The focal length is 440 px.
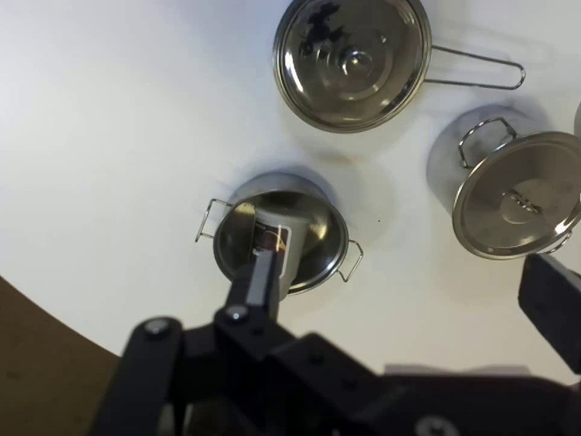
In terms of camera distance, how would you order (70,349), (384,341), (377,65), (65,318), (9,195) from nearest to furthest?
(377,65)
(9,195)
(65,318)
(384,341)
(70,349)

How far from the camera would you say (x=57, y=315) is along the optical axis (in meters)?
0.39

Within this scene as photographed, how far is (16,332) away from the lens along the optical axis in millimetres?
1301

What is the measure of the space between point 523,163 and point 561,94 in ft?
0.32

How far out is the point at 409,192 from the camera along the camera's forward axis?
354mm

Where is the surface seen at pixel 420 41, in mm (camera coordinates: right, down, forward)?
(76, -102, 254)

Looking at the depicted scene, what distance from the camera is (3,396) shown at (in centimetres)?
142.5

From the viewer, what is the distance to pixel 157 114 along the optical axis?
0.30m

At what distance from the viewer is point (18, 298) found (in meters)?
1.24

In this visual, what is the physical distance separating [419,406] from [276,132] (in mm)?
260

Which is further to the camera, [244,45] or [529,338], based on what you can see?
[529,338]

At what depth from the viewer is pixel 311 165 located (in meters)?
0.33

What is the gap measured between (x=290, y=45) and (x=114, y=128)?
13.5 cm

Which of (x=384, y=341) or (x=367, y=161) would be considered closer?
(x=367, y=161)

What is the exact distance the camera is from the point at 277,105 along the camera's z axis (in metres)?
0.30

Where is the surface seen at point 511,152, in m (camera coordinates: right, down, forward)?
(0.133, -0.039, 0.260)

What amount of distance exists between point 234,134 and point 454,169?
152 mm
